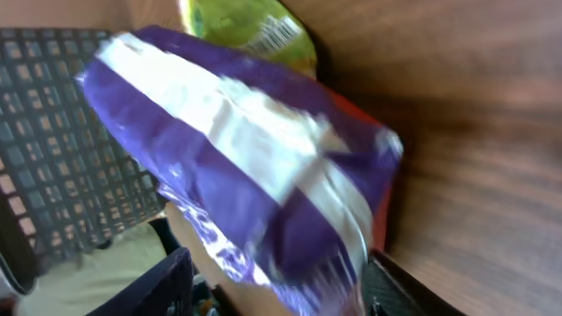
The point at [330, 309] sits 9 cm from the camera.
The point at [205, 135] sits 10 cm from the camera.
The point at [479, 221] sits 12 cm from the camera.
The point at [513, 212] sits 10 cm from the camera.
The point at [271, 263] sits 9 cm from the camera.
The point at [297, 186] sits 9 cm from the camera.
